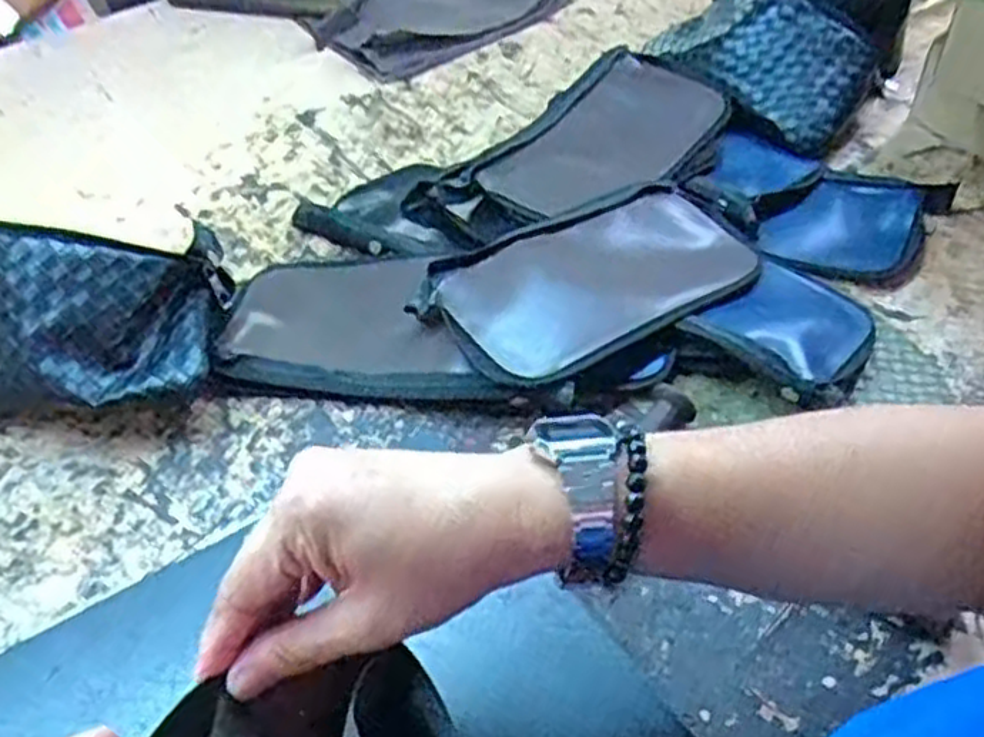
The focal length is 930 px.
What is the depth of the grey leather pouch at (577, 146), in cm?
70.8
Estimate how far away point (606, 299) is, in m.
0.598
